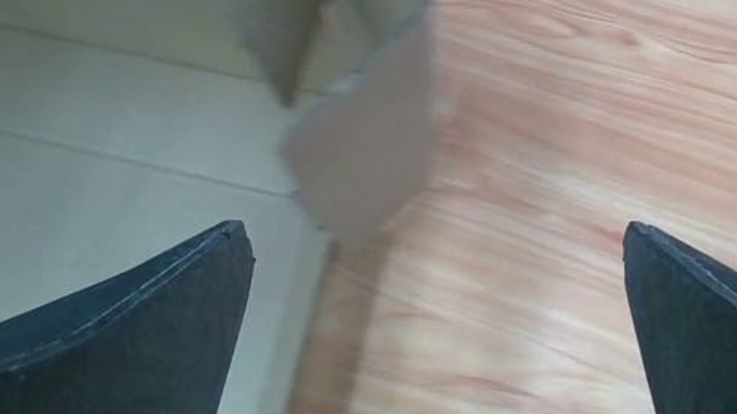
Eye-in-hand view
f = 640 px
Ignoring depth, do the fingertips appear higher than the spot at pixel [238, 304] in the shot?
Yes.
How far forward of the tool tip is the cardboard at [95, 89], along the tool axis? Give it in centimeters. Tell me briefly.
17.1 cm from the fingertips.
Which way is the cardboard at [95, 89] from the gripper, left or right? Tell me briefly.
Confirmed: left.
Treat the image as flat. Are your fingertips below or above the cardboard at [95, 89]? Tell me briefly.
In the image, the fingertips are below the cardboard at [95, 89].
